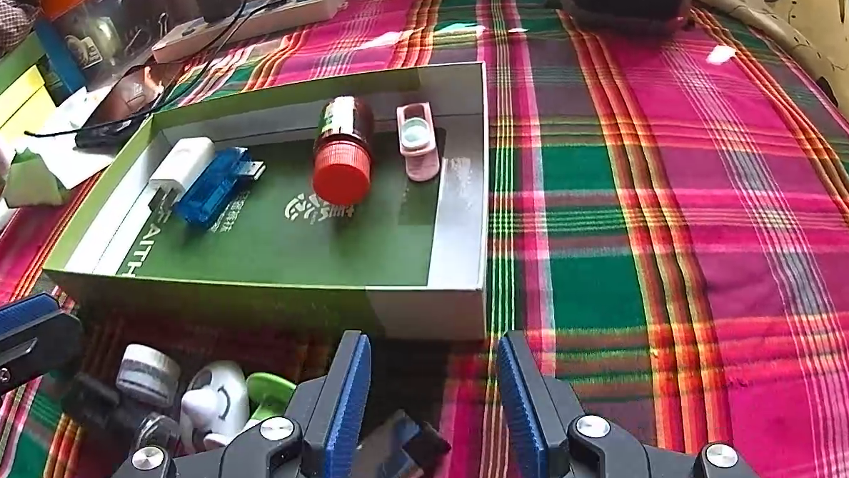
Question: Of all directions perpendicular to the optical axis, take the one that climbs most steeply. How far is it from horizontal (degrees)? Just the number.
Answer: 42

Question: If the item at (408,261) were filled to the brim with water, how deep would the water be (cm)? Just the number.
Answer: 3.3

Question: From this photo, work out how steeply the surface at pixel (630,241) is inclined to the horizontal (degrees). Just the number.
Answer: 0

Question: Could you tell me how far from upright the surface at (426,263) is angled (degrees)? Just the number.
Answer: 89

